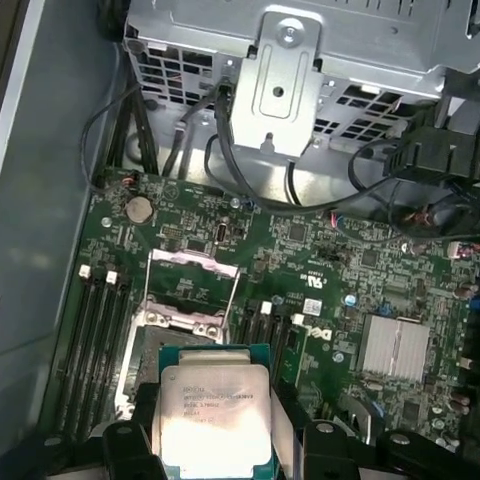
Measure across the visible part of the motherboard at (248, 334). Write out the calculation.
Real size ~ 30.2 cm
Endpoints: (67, 297), (457, 378)
Apparent size = sqrt((457 - 67)**2 + (378 - 297)**2) = 398 px
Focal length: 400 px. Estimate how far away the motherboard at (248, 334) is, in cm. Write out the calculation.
Depth = focal length * real size / apparent size = 400 * 30.2 / 398 = 30.4 cm
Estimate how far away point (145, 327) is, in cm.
30.0
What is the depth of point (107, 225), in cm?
30.9
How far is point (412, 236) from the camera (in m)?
0.298
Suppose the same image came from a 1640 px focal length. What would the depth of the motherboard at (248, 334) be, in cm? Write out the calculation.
Depth = focal length * real size / apparent size = 1640 * 30.2 / 398 = 124.4 cm
